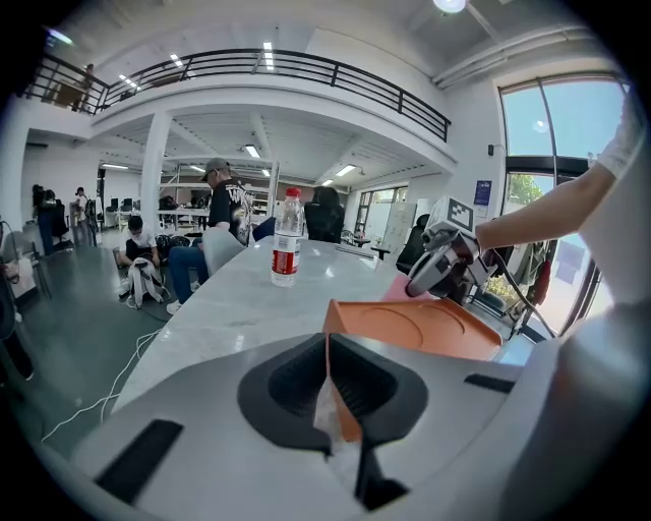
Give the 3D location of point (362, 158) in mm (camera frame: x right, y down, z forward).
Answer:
(920, -2509, 3323)

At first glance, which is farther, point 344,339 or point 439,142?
point 439,142

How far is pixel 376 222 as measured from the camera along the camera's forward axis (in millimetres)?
4571

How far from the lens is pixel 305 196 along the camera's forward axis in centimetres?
493.0

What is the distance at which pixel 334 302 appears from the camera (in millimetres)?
192

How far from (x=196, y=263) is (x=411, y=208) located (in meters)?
3.780

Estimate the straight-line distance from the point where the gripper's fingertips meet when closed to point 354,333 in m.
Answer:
0.058

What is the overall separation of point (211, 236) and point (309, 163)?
180.35 inches

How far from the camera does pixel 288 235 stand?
0.324 m

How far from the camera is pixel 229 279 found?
34.4 centimetres

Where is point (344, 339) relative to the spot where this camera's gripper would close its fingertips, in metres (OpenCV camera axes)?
(0.005, 0.000, -0.013)

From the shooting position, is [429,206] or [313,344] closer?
[313,344]

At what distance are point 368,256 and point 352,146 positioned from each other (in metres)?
2.967

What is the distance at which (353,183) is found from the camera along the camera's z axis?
517.5 centimetres

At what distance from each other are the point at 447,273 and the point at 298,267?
41.3cm

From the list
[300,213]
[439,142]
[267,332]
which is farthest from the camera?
[439,142]

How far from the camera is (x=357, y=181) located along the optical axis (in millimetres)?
5082

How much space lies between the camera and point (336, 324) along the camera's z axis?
0.566 feet

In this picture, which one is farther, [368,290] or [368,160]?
[368,160]

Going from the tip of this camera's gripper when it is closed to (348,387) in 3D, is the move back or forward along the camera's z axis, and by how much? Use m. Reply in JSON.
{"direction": "back", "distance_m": 0.030}

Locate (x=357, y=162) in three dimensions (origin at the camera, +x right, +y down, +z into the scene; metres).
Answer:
(0.850, -2.578, 3.604)

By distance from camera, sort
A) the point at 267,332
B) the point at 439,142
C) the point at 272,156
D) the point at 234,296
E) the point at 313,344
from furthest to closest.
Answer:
1. the point at 272,156
2. the point at 439,142
3. the point at 234,296
4. the point at 267,332
5. the point at 313,344

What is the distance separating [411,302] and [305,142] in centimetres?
397.3

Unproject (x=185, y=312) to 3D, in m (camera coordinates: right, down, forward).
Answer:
(-0.239, 0.091, 0.202)

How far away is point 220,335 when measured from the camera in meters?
0.187

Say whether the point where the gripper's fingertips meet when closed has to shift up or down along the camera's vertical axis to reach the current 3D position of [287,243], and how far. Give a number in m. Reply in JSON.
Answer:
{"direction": "up", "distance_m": 0.089}

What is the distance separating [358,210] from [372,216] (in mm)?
625
